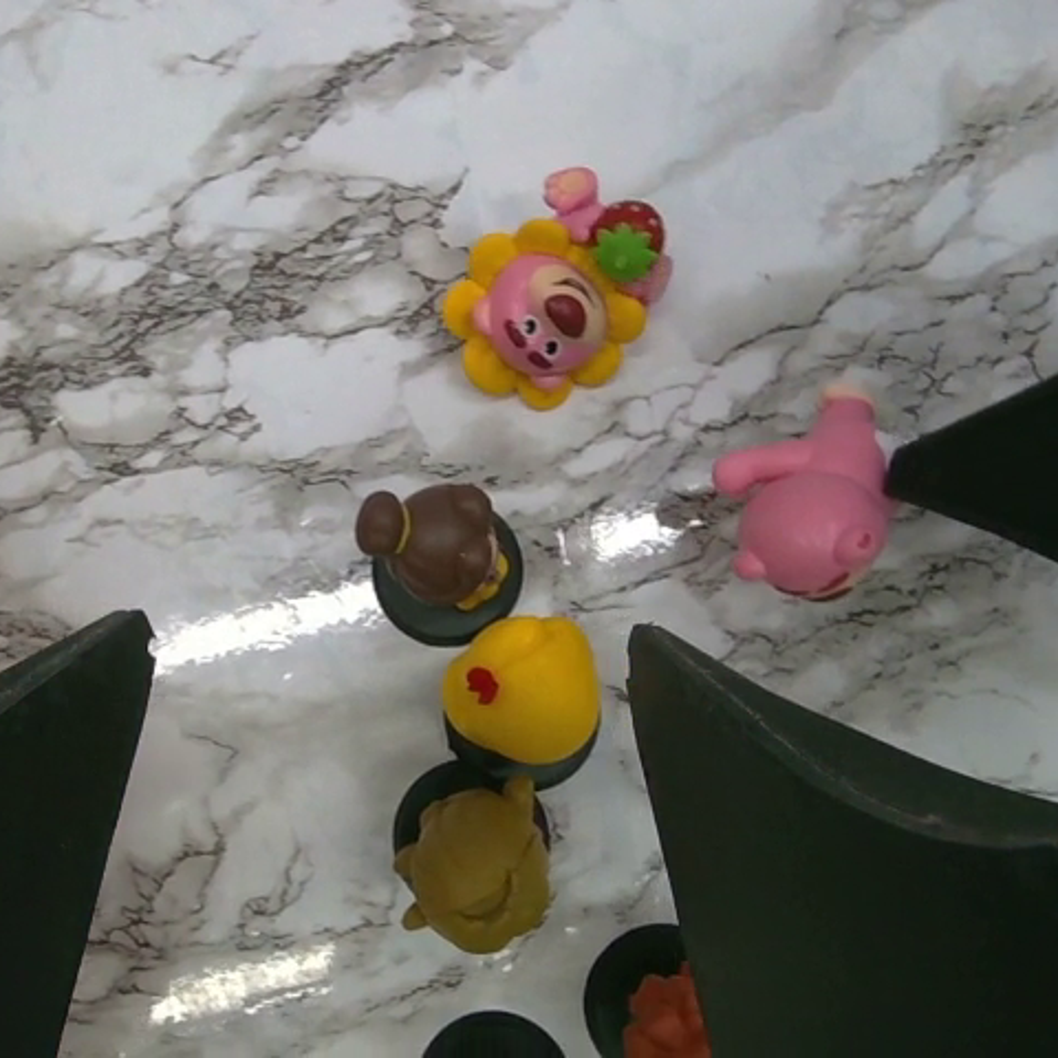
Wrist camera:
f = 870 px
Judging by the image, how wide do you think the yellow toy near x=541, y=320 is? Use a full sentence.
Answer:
The yellow toy near x=541, y=320 is approximately 57 mm in width.
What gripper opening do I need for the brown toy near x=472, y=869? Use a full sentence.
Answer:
Measured across, the brown toy near x=472, y=869 comes to 36 mm.
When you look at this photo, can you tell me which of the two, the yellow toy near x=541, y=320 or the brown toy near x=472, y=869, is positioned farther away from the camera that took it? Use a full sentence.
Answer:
Between the brown toy near x=472, y=869 and the yellow toy near x=541, y=320, the one that lies farther from the camera is the yellow toy.
